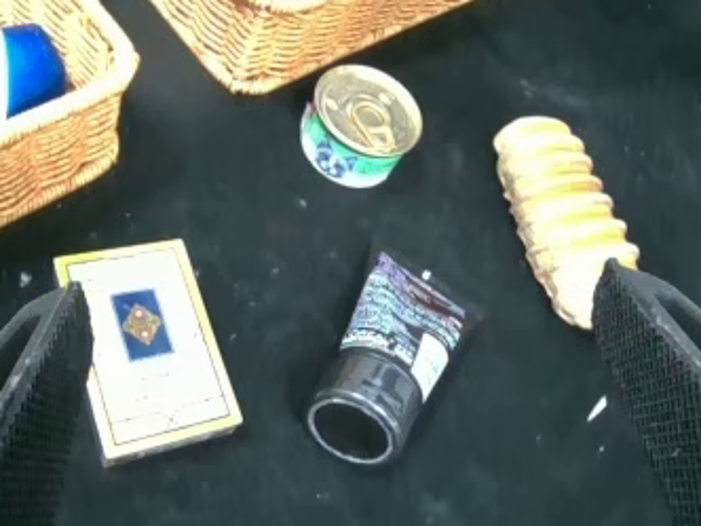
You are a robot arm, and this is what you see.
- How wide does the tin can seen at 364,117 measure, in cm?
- Approximately 6.0 cm.
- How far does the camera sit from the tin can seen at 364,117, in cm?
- Maybe 37.9 cm.
